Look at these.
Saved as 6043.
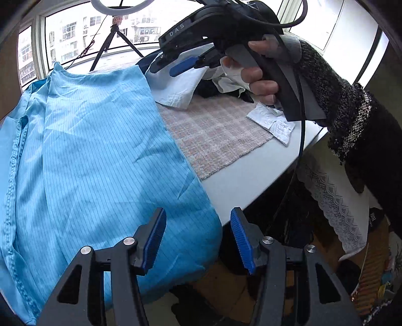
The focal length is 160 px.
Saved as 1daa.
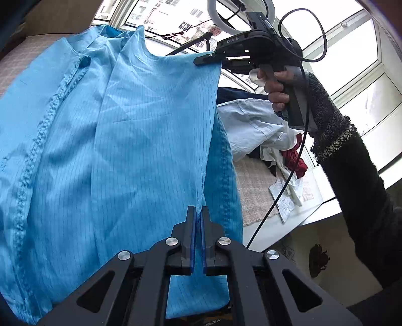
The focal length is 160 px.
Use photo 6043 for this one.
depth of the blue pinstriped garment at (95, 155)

approx. 195 mm

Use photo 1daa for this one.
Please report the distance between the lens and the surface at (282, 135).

approx. 398 mm

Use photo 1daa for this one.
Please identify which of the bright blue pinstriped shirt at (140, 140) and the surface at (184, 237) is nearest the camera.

the surface at (184, 237)

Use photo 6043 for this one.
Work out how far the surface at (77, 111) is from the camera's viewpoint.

approx. 236 mm

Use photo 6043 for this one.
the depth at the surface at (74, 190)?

approx. 161 mm

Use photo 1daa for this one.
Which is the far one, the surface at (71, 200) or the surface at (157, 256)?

the surface at (71, 200)

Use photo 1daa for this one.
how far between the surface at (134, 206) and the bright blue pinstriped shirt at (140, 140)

approx. 102 mm

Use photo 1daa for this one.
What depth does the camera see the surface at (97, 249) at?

approx. 139 mm

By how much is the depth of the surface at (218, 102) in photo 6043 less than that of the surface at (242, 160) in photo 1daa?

74 mm

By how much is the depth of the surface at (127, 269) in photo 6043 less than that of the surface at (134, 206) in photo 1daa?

124 mm

